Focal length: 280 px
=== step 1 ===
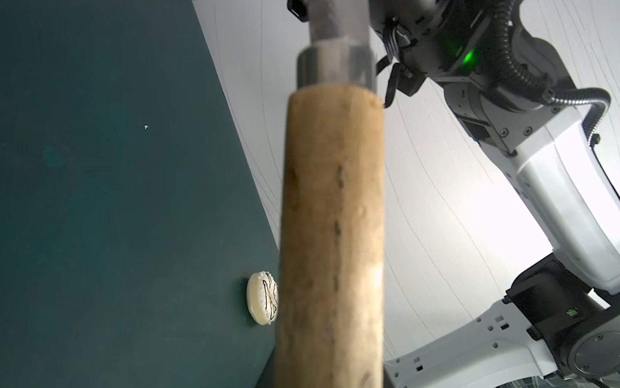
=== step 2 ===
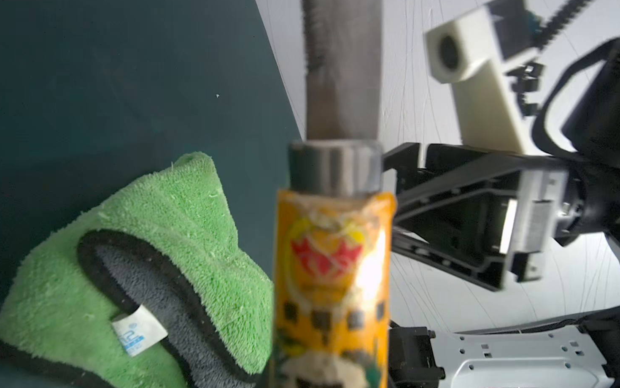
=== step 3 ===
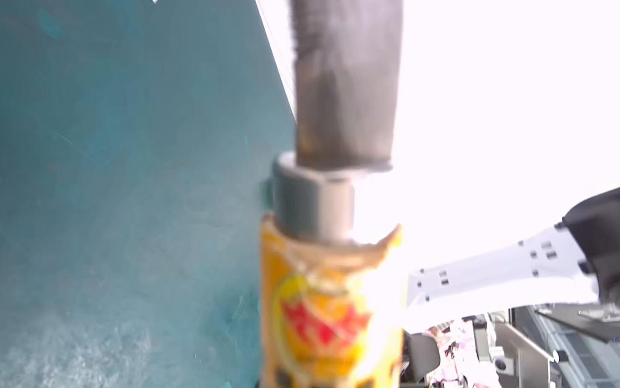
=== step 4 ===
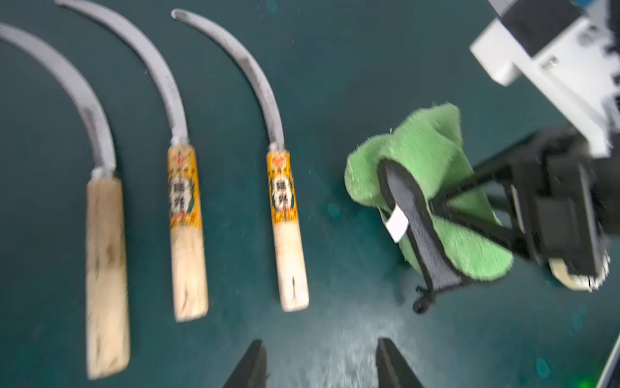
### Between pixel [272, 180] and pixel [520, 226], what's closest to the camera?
It's pixel [520, 226].

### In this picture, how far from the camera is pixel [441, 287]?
Close to 0.213m.

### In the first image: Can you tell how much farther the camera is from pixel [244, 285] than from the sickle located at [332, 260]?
Pixel [244, 285] is farther by 0.352m.

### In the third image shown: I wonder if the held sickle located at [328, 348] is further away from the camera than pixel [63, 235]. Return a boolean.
False

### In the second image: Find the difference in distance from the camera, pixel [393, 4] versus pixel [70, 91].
The gap is 0.347m.

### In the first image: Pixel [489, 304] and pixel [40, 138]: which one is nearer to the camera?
Should be pixel [40, 138].

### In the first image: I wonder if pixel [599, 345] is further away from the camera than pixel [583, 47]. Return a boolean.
False

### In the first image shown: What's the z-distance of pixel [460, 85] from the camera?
I'd say 0.240m.

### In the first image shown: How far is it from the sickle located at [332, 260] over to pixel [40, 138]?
Looks like 0.230m.

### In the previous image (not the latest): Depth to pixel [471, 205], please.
It's about 0.600m away.

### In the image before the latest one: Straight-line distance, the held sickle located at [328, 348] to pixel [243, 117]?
Straight line: 0.358m.

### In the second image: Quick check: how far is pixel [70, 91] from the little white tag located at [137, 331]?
About 0.139m.

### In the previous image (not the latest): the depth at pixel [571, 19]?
I'd estimate 0.441m.

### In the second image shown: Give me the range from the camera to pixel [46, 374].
It's about 0.130m away.

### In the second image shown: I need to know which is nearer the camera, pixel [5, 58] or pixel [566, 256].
That would be pixel [5, 58].

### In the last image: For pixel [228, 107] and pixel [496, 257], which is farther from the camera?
My answer is pixel [228, 107].

